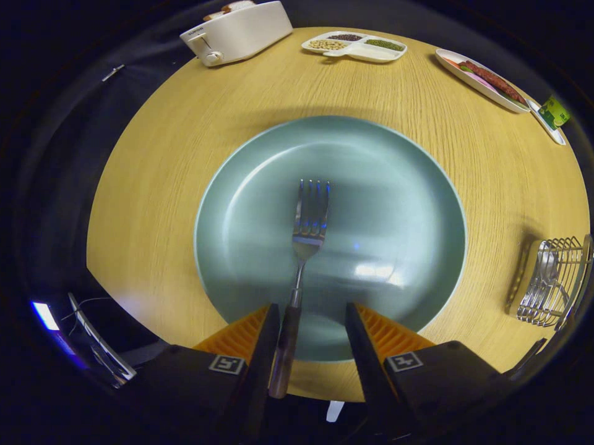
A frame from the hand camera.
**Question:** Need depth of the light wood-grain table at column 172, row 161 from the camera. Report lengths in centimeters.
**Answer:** 20.9 cm

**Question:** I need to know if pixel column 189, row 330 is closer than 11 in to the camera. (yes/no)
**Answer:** yes

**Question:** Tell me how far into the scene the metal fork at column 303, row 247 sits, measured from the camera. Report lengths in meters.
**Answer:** 0.145 m

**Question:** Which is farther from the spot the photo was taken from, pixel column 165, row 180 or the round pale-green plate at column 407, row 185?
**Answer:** pixel column 165, row 180

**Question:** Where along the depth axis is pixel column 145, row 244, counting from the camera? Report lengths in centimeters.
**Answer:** 19.9 cm

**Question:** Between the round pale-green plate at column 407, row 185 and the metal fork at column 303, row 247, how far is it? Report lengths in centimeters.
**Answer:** 10.0 cm

